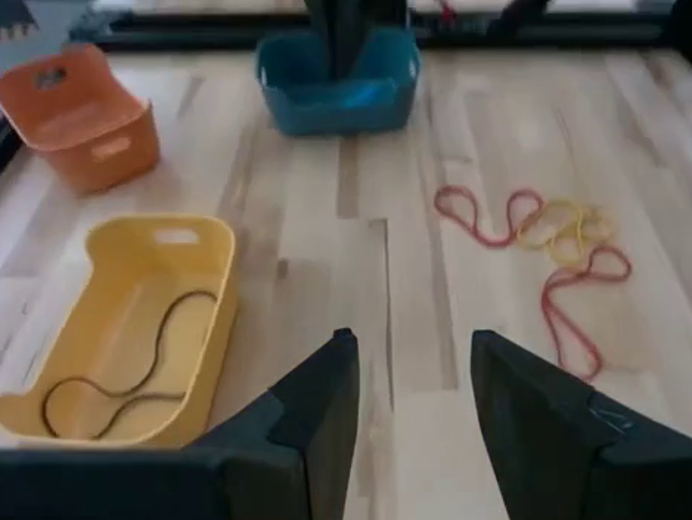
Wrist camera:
From the lens, point (255, 282) is about 368 mm away.
The distance from the camera to point (528, 321) is 334 mm.
The distance between the camera and point (276, 318) comes out to 347 mm.
From point (255, 282) to point (528, 321) it is 204 mm.
Comparing point (410, 418) and point (469, 113), the smaller distance from the camera belongs to point (410, 418).
Point (415, 113) is at a depth of 499 mm.
